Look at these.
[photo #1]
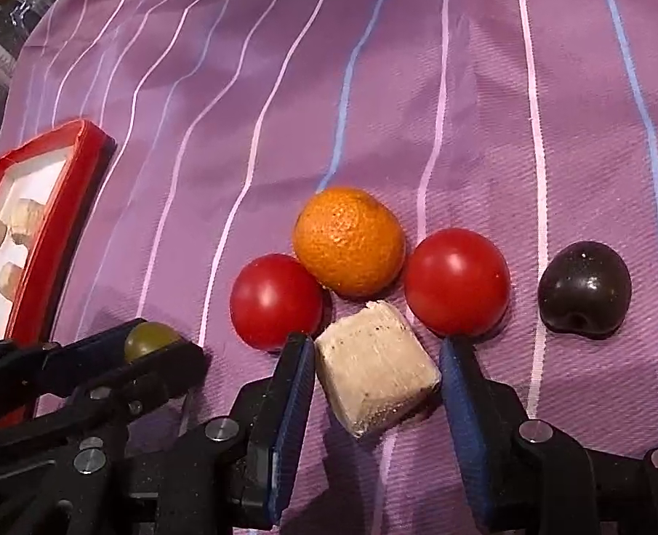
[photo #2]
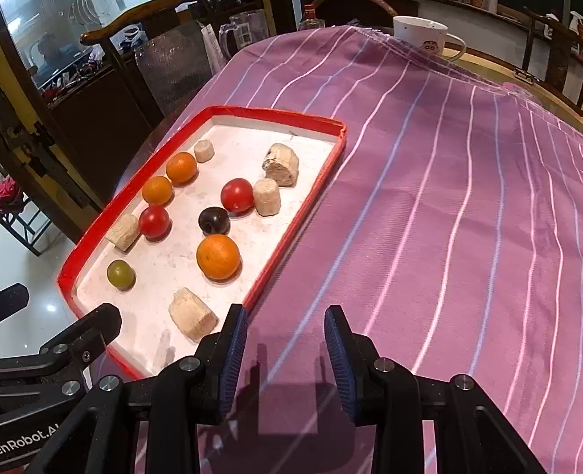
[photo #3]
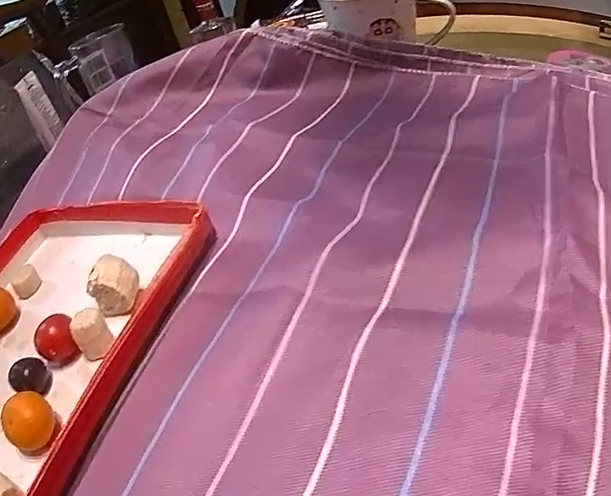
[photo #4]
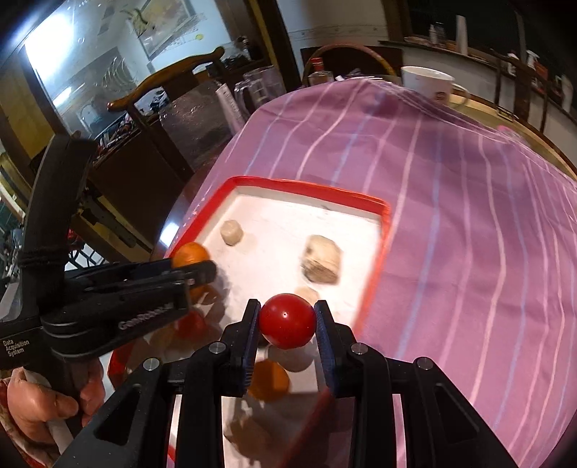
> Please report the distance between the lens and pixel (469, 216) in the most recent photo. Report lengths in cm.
Maybe 18.4cm.
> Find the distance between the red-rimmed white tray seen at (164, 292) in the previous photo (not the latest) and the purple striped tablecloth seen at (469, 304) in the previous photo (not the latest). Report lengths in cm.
About 18.2cm, straight-line.
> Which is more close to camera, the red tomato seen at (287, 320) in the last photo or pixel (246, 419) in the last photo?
The red tomato seen at (287, 320) in the last photo sits closer.
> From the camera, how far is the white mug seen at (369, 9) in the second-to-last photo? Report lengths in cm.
48.9cm or so.
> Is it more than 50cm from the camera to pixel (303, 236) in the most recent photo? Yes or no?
No
